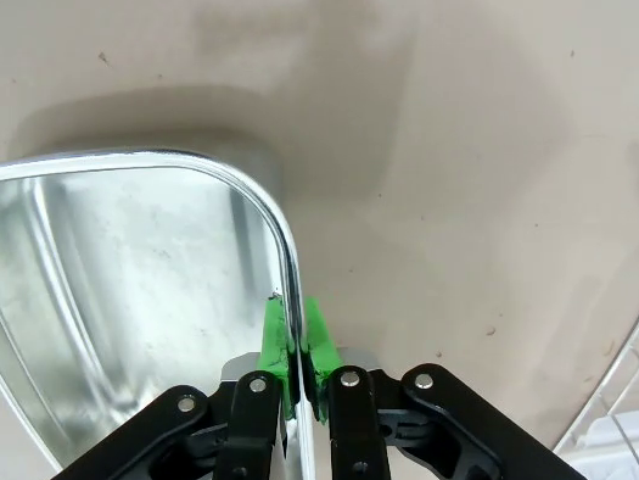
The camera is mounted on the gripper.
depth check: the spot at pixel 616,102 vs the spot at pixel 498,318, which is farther the spot at pixel 498,318
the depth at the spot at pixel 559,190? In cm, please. 15.6cm
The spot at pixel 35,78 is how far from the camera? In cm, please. 13.7cm
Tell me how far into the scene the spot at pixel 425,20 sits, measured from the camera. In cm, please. 12.9cm
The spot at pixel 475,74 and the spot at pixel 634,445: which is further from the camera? the spot at pixel 634,445
